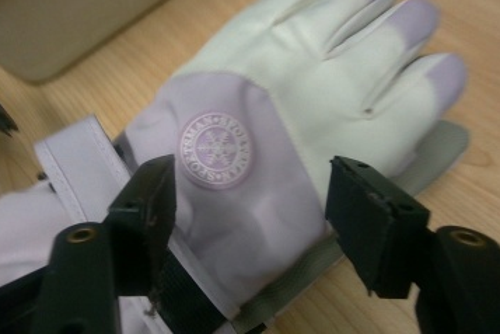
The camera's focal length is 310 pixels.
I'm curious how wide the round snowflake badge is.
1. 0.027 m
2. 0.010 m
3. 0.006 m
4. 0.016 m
1
